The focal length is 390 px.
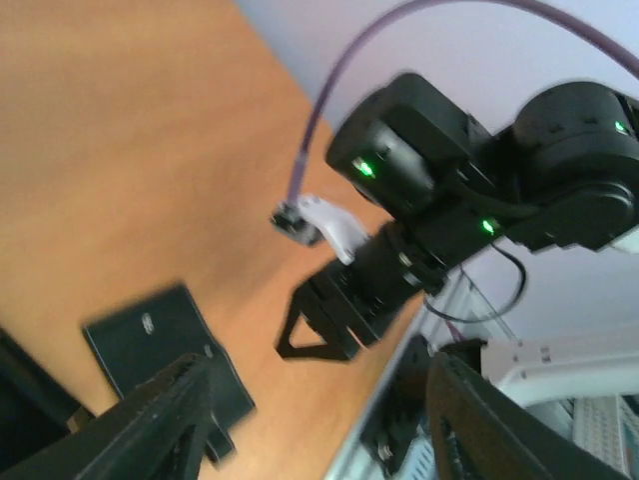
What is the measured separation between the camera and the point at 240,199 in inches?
20.22

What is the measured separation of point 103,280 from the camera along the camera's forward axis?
37.6 cm

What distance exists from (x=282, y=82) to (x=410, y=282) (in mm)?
514

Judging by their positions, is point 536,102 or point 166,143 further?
point 166,143

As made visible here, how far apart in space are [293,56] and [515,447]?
0.745m

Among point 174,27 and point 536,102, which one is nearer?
point 536,102

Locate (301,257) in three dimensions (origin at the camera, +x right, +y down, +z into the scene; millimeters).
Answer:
(-21, 28, 535)

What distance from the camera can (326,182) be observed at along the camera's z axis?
2.068 feet

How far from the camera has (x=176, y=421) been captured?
0.242 ft

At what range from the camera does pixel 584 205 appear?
184 mm

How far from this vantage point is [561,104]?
0.686 feet

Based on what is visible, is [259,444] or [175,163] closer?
[259,444]

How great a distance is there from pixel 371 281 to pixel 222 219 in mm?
264

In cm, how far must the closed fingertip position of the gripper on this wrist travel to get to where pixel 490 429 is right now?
4.3

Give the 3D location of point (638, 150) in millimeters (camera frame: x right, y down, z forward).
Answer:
(150, -40, 180)

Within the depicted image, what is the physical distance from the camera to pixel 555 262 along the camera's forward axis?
2.180 ft

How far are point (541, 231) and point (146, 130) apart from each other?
0.439 meters

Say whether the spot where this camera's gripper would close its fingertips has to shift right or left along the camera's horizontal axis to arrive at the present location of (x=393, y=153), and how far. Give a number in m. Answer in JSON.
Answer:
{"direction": "right", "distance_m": 0.041}

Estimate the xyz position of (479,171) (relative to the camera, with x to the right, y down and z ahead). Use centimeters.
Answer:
(8.7, -3.5, 20.8)

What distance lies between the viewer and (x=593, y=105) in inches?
7.93

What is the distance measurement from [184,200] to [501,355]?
398 millimetres

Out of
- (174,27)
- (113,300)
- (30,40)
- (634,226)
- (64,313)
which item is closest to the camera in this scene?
(634,226)

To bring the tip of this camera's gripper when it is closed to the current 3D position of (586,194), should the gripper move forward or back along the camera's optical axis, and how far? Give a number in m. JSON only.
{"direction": "forward", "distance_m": 0.085}

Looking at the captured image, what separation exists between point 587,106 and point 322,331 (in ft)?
0.690

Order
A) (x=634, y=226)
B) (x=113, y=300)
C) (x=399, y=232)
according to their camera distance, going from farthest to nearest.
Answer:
(x=113, y=300)
(x=399, y=232)
(x=634, y=226)

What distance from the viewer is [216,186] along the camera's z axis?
0.499 m

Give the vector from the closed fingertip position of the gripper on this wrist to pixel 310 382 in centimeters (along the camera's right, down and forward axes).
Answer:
(-0.8, 13.9, 36.9)
